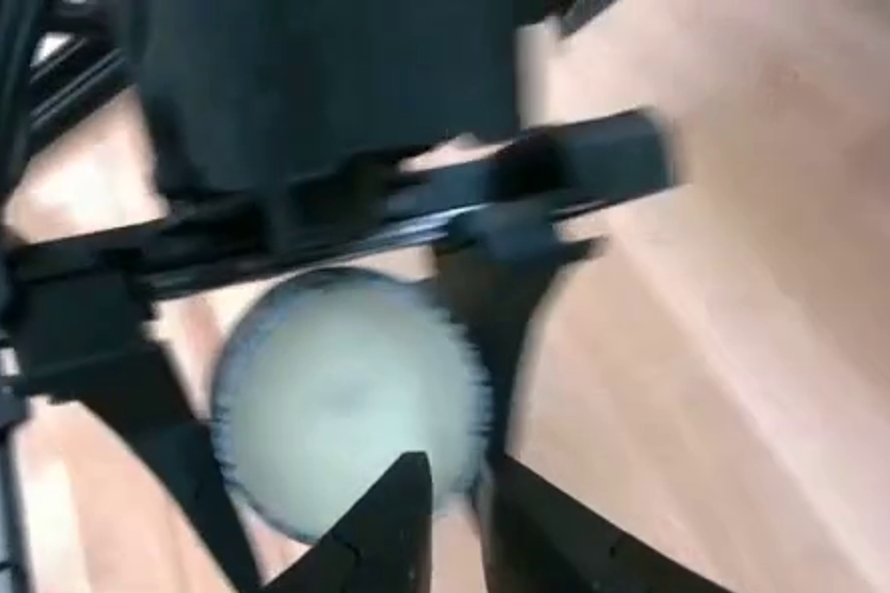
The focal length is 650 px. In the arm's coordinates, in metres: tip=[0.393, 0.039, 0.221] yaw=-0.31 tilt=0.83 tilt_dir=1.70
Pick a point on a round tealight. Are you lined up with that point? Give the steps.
Round tealight: at (350, 378)
Going straight down, the gripper lands at: (615, 565)
Gap right in the picture ≈ -0.030 m
Gap up in the picture ≈ 0.027 m
Picture right, in the arm's axes = (cos(yaw), sin(yaw)) = (cos(-0.31), sin(-0.31)) = (0.952, -0.305)
Picture up, in the arm's axes = (-sin(yaw), cos(yaw)) = (0.305, 0.952)
Move = gap right × picture right + gap up × picture up = -0.030 × (0.952, -0.305) + 0.027 × (0.305, 0.952) = (-0.020, 0.035) m
New position = tip + move = (0.393, 0.039) + (-0.020, 0.035) = (0.373, 0.074) m
Length of the move = √((-0.020)² + 0.035²) = 0.040 m
Lined up (within 0.02 m)? 0.040 ≥ 0.02, so no
